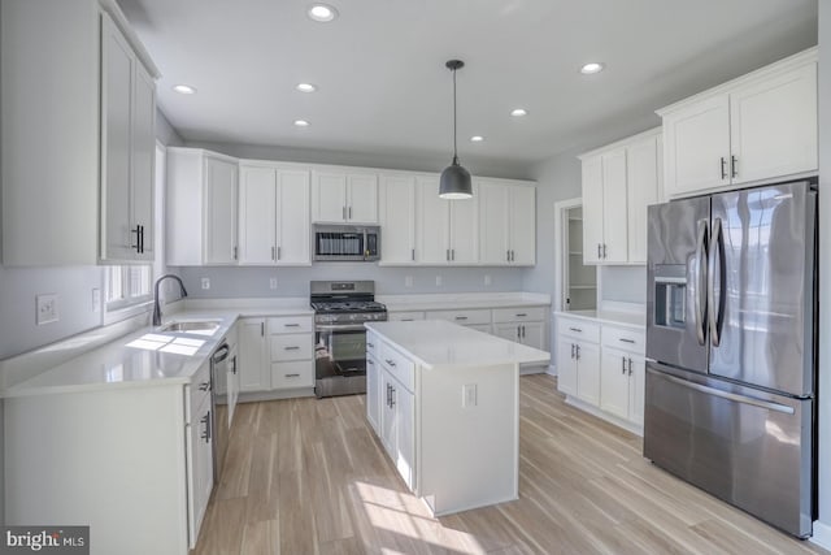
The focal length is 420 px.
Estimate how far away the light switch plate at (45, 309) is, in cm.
187.8
